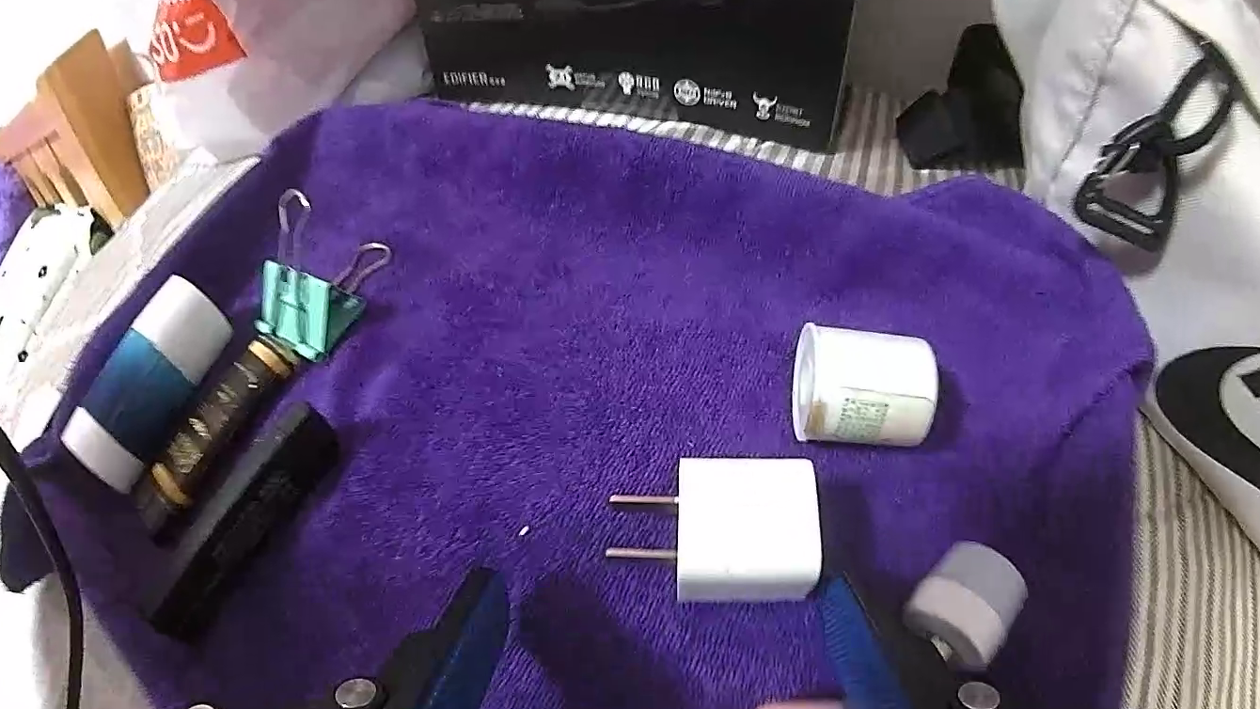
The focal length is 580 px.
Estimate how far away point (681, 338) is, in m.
0.17
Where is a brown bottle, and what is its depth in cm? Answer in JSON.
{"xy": [214, 421], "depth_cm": 14.4}
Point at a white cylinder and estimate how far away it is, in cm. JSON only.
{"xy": [865, 384], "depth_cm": 12.7}
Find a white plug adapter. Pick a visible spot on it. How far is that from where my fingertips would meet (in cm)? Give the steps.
Where the fingertips would meet: at (672, 589), depth ≈ 12.9 cm
White plug adapter: at (746, 531), depth ≈ 11.0 cm
Ahead = object depth − fingertip depth = 11.0 − 12.9 = -1.9 cm
Right of the fingertips ≈ 1.4 cm
Down from the fingertips ≈ -1.7 cm
Straight-line distance = √(ahead² + right² + down²) = √((-1.9)² + 1.4² + (-1.7)²) = 2.9 cm
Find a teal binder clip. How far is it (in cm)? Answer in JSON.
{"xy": [310, 308], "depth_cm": 16.1}
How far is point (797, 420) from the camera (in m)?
0.14
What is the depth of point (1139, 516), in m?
0.14
